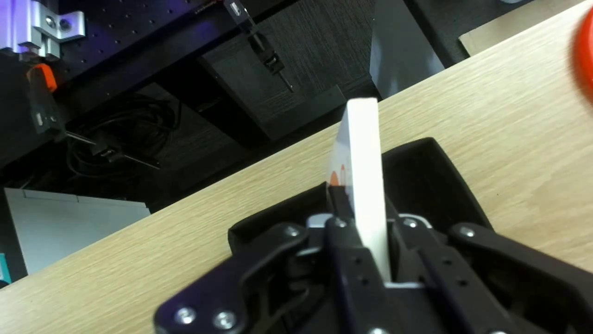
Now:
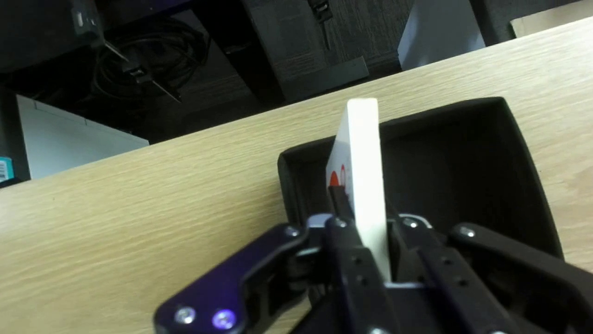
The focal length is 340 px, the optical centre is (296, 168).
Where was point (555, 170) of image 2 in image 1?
[512, 191]
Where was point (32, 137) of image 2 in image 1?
[25, 227]
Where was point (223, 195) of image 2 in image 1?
[194, 269]
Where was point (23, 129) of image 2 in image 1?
[15, 222]
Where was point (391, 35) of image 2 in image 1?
[361, 60]
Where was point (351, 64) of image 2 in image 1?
[327, 94]
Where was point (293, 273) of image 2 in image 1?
on the gripper
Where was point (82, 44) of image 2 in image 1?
[47, 140]
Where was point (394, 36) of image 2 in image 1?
[364, 60]
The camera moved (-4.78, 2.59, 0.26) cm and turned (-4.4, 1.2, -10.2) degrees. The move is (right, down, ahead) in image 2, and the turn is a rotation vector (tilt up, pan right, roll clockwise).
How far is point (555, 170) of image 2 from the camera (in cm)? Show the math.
Match in image 1: (512, 191)
Lens distortion: small
With the camera's turn undone = (512, 191) rotated by (4.4, -1.2, 10.2) degrees = (496, 201)
Disparity in x = 496 − 555 = -59 px
Pixels from centre = 496 − 296 = 200 px
Depth = (focal length × move right − pixels from centre × move ahead) ÷ disparity = (340 × (-4.78) − 200 × 0.26) ÷ (-59) = (-1625.2 − 52) ÷ (-59) = -1677.2 ÷ (-59) = 28.4 cm
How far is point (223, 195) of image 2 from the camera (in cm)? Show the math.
Match in image 1: (194, 269)
Lens distortion: small
With the camera's turn undone = (194, 269) rotated by (4.4, -1.2, 10.2) degrees = (174, 222)
Disparity in x = 174 − 223 = -49 px
Pixels from centre = 174 − 296 = -122 px
Depth = (focal length × move right − pixels from centre × move ahead) ÷ disparity = (340 × (-4.78) − (-122) × 0.26) ÷ (-49) = (-1625.2 − (-31.72)) ÷ (-49) = -1593.48 ÷ (-49) = 32.5 cm
